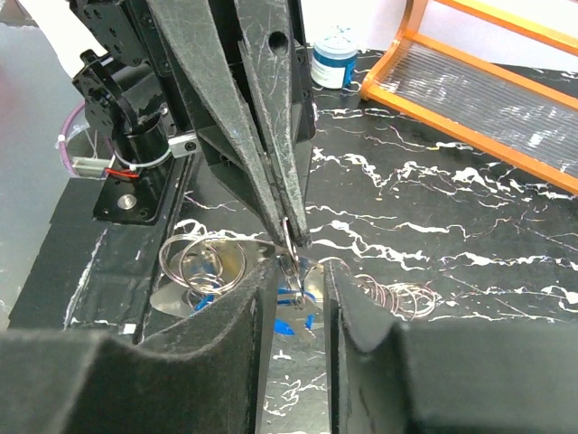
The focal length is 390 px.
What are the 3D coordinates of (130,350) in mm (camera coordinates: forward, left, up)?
(41, 16, -14)

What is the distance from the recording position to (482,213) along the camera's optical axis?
46.6cm

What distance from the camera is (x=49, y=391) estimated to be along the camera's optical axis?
0.032 metres

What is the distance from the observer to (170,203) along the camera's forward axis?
461 millimetres

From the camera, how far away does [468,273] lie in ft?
1.381

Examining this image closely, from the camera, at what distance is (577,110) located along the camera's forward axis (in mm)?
561

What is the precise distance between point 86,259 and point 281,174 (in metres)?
0.345

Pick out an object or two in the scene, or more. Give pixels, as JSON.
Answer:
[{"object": "blue-headed key", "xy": [296, 316]}, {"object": "ring", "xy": [290, 242]}]

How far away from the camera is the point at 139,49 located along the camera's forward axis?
0.275 meters

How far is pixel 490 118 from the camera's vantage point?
556mm

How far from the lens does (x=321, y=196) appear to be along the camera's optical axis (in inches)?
18.66

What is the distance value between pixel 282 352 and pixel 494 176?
14.06 inches

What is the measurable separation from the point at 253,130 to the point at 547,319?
1.311 feet

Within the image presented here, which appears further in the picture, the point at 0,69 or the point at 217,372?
the point at 0,69

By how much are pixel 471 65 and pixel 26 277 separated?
667mm

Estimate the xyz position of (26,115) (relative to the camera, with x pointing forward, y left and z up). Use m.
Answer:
(0.535, 0.341, 0.132)

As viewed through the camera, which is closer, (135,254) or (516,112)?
(135,254)

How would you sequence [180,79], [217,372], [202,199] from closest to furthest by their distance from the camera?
[217,372], [180,79], [202,199]
